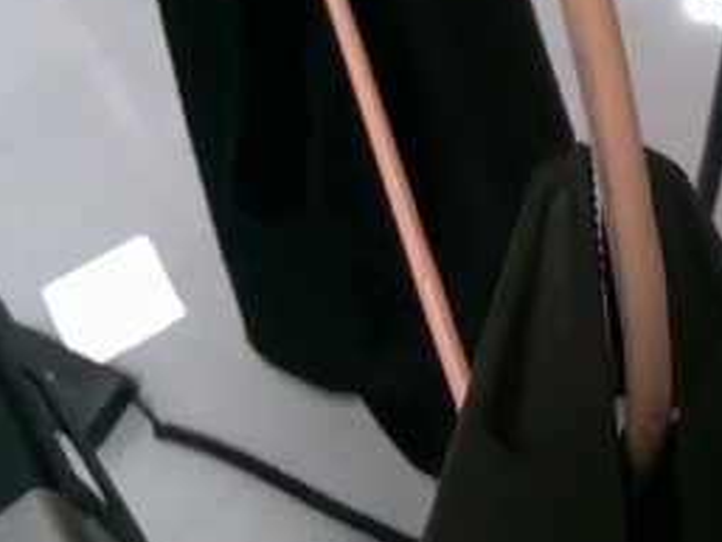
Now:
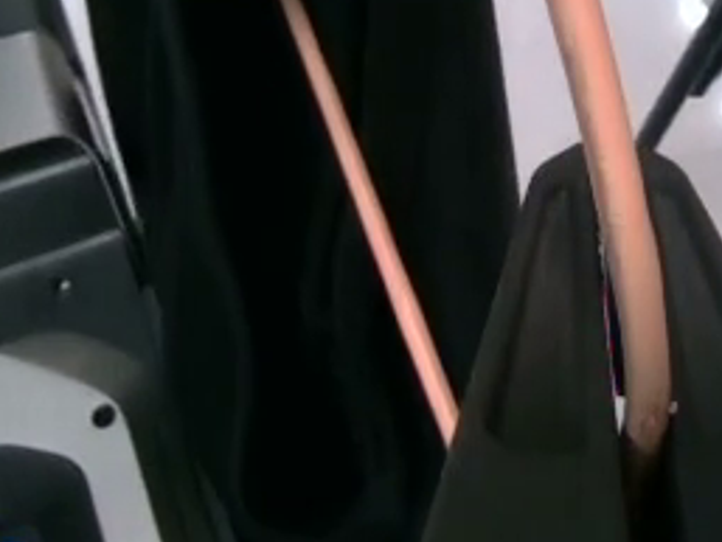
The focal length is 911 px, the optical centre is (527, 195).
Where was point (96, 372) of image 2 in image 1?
out of view
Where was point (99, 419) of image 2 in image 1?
out of view
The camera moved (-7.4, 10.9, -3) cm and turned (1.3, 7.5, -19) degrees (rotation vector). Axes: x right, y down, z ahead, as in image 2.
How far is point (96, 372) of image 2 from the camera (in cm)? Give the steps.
Match in image 1: out of view, so can't triangulate
Estimated depth ≈ 30.4 cm
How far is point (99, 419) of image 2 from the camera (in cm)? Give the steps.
Match in image 1: out of view, so can't triangulate
Estimated depth ≈ 29.5 cm
